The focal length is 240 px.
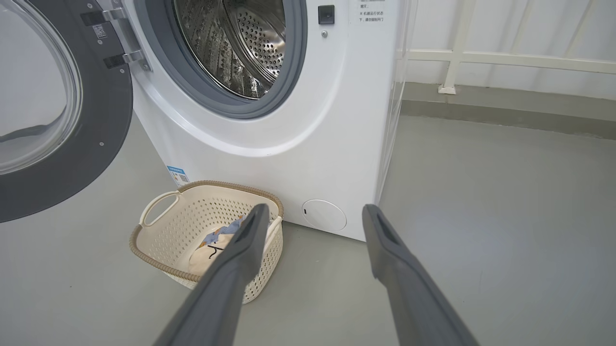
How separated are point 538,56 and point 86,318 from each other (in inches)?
58.29

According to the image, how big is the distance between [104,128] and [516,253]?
0.84m

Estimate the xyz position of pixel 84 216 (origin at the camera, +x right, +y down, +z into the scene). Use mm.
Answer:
(-672, 133, 698)

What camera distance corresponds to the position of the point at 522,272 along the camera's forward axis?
1.446 ft

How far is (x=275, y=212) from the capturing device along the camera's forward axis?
0.50 meters

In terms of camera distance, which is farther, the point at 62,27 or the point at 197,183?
the point at 197,183

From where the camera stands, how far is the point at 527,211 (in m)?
0.55

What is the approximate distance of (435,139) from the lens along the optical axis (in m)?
0.83

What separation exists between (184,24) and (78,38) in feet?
0.55

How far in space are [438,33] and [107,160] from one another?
3.621 ft

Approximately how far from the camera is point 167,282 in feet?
1.67

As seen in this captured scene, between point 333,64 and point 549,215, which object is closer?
point 333,64

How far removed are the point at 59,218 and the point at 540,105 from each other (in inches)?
65.67

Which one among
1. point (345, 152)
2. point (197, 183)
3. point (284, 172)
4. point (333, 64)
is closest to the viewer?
point (333, 64)

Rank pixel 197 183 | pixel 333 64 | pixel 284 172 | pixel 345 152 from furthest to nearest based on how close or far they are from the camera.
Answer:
1. pixel 197 183
2. pixel 284 172
3. pixel 345 152
4. pixel 333 64

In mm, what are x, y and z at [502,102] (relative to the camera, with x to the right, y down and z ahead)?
(738, -265, 875)

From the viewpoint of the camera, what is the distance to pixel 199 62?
1.532ft

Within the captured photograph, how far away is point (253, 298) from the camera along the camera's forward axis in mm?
449

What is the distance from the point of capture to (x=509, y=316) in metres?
0.39

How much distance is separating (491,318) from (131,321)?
657 millimetres

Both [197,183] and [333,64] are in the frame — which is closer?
[333,64]

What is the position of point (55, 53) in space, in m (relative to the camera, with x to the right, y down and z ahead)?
(-0.381, -0.182, 0.338)

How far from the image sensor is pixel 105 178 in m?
0.85
